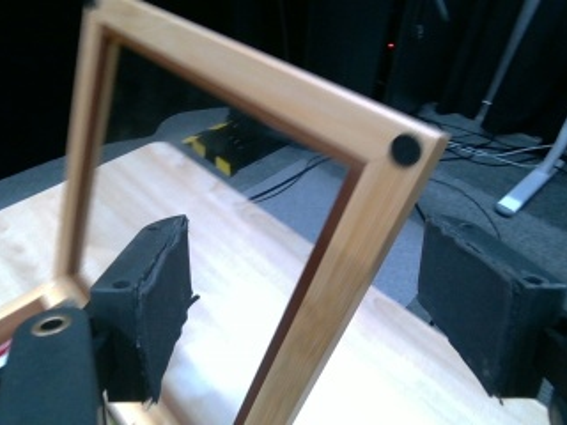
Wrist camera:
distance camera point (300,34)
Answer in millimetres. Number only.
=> 1467
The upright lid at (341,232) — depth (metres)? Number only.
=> 0.145
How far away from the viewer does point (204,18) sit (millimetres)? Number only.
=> 1349
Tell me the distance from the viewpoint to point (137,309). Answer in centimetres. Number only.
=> 6.6
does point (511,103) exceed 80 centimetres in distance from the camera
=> Yes.
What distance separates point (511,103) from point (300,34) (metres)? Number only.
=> 1.023
